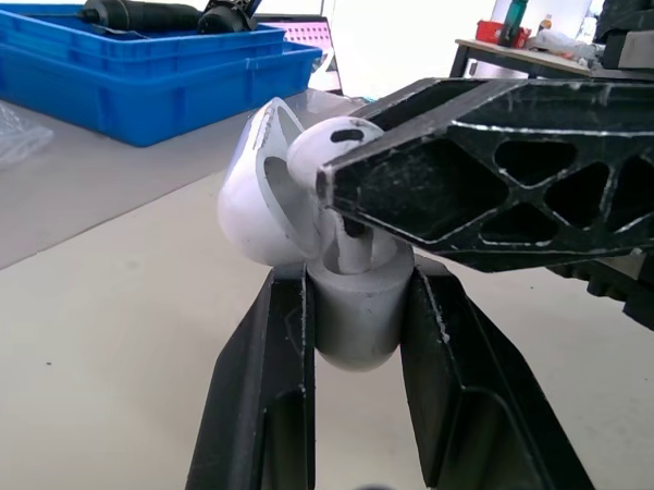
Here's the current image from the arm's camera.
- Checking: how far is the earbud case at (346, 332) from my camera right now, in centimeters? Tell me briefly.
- The earbud case at (346, 332) has a depth from the camera of 7.8 cm.
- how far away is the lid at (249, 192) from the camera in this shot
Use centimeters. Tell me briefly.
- From the lens, the lid at (249, 192) is about 6.7 cm away.
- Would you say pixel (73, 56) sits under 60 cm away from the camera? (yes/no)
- yes
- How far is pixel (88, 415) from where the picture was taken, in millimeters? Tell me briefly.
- Seen from the camera, pixel (88, 415) lies at a depth of 151 mm.
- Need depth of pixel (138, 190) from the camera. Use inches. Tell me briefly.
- In this image, the depth of pixel (138, 190) is roughly 11.9 in.
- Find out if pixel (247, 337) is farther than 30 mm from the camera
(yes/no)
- yes
